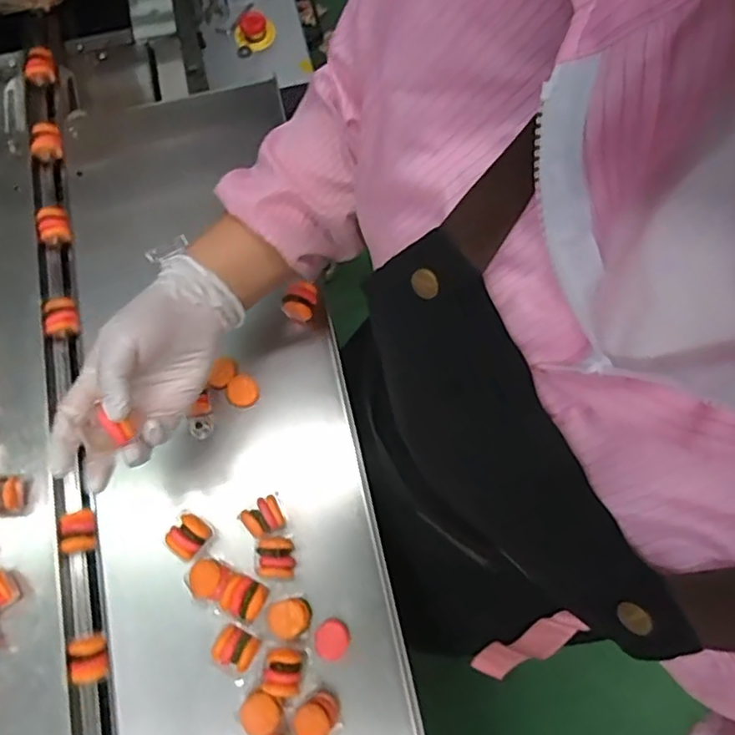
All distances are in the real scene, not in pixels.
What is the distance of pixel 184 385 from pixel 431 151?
0.836 ft

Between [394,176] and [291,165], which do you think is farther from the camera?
[291,165]

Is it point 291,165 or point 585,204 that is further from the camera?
point 291,165

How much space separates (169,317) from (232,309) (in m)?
0.051

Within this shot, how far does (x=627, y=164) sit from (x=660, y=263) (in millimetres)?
56

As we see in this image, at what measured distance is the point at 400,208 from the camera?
309mm

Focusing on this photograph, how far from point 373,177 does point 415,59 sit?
6.4cm

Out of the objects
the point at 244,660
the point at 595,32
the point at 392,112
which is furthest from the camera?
the point at 244,660

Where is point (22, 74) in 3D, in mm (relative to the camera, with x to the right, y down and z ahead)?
(-374, -318, 673)

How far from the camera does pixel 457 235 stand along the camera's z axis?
0.281 metres

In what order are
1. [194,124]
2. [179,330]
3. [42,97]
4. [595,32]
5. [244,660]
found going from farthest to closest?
[194,124] → [42,97] → [244,660] → [179,330] → [595,32]

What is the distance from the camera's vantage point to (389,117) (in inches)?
11.12

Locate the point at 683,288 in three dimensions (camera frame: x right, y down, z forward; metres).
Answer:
(0.124, -0.031, 0.244)

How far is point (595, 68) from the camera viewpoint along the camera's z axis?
19.7cm

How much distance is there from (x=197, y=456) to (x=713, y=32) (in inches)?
18.98

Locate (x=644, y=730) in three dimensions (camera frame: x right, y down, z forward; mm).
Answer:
(489, 642, 1097)

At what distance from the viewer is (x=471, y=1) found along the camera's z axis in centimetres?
24.2

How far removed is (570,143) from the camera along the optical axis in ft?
0.669

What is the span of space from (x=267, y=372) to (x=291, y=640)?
0.233m

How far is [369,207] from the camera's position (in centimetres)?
33.7

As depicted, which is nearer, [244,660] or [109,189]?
[244,660]

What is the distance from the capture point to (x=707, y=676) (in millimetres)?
258

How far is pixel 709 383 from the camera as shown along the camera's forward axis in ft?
0.704
